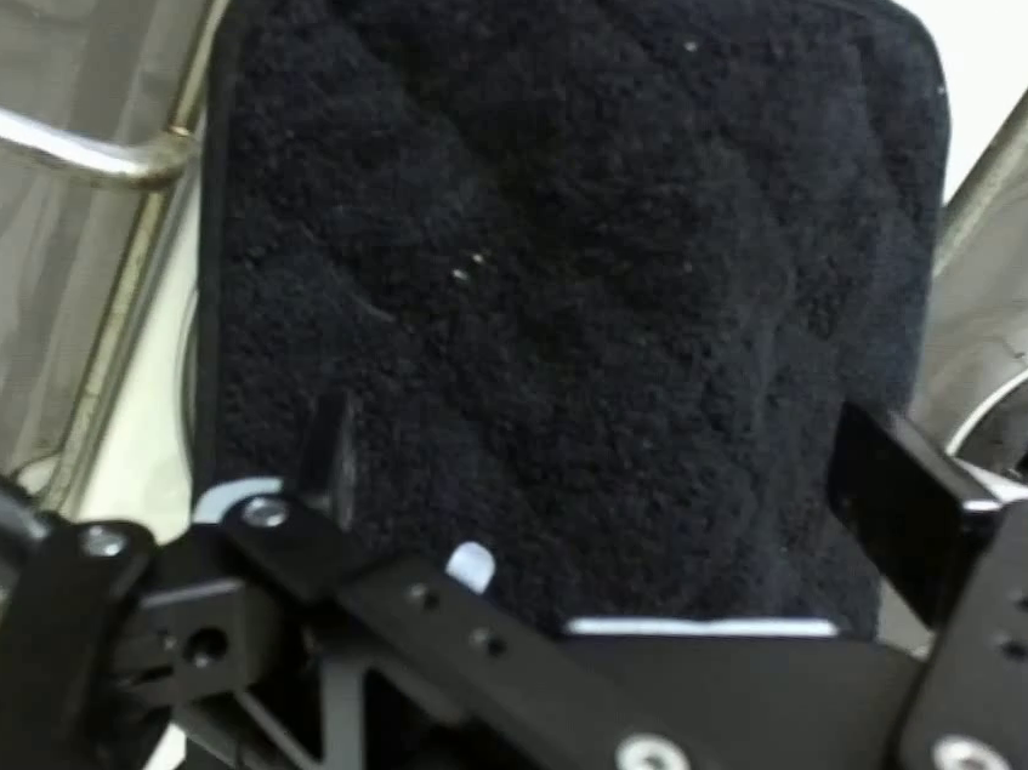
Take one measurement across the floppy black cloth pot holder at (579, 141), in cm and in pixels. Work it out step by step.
Physical size ≈ 14.9 cm
Edge pixels: (202, 240), (922, 320)
Size in the image = √((922 - 202)² + (320 - 240)²) = 724 px
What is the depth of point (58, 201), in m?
0.19
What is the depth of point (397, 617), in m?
0.09
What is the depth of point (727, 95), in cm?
15.6
